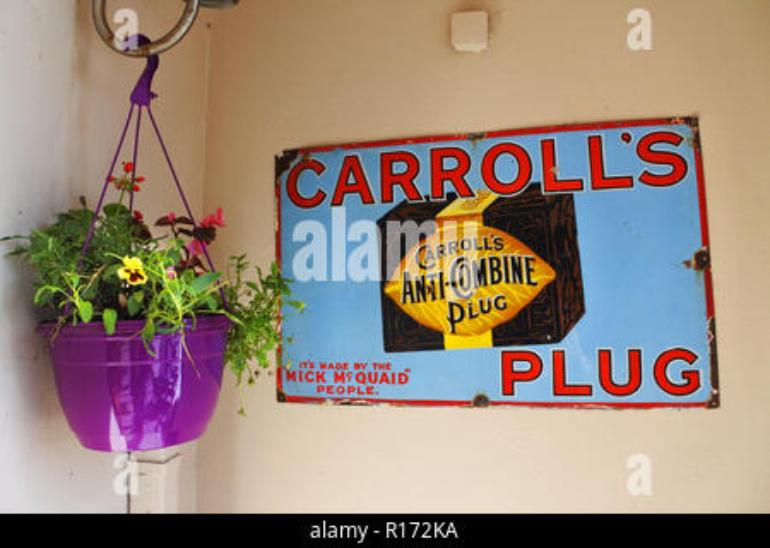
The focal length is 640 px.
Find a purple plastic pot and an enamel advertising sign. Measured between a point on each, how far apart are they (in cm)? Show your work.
Purple plastic pot: at (137, 382), depth ≈ 87.2 cm
Enamel advertising sign: at (502, 269), depth ≈ 128.3 cm
Gap in the image plane ≈ 59.7 cm
Depth gap = 128.3 − 87.2 = 41.1 cm
Straight-line distance = √(gap in the image plane² + depth gap²) = √(59.7² + 41.1²) = 72.5 cm
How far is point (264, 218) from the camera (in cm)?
137.5
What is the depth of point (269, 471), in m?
1.34
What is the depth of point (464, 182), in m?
1.30
